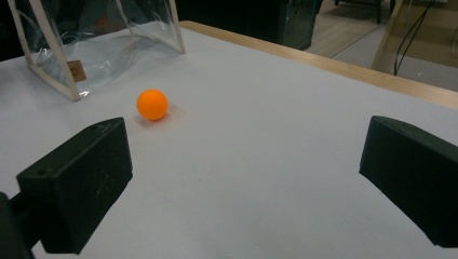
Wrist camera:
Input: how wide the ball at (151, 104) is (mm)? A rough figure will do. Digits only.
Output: 39
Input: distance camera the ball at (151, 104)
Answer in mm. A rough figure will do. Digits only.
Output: 299
